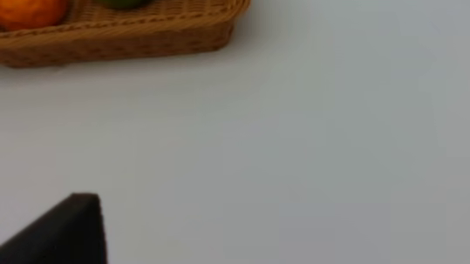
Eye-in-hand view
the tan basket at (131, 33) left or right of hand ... Left
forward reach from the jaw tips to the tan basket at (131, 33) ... 37cm
